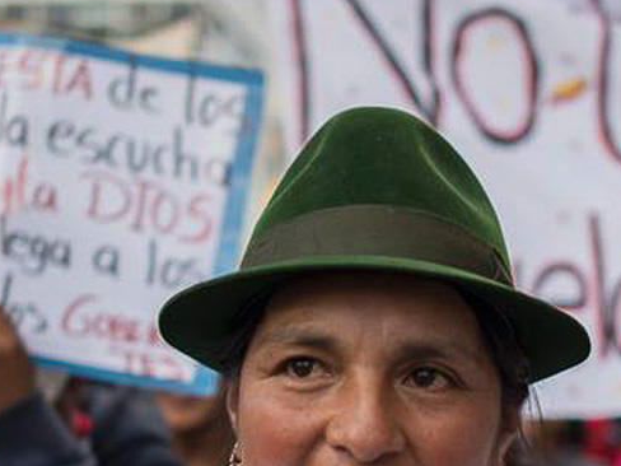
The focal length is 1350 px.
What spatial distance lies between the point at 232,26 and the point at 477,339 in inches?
1571

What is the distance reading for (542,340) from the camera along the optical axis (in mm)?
1858

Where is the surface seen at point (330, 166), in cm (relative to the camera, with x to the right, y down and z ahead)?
(3, -9, 180)

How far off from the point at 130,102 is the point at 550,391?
1.28 meters

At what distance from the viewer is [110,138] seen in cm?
342

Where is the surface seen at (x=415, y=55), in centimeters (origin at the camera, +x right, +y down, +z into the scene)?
(28, -48, 367)

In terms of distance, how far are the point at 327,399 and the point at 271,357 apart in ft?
0.35

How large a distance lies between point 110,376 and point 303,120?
854mm

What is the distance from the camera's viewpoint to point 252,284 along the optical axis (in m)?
1.80

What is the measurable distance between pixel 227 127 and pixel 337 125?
5.50ft

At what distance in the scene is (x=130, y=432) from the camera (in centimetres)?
339

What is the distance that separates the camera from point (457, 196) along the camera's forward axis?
5.92 ft

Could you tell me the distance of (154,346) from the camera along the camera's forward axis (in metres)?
3.23

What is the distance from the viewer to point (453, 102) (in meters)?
3.64

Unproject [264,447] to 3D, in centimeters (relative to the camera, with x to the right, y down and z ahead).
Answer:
(-6, 28, 173)

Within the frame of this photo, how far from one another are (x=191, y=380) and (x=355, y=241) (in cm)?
158

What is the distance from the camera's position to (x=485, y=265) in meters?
1.75

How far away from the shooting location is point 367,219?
5.67ft
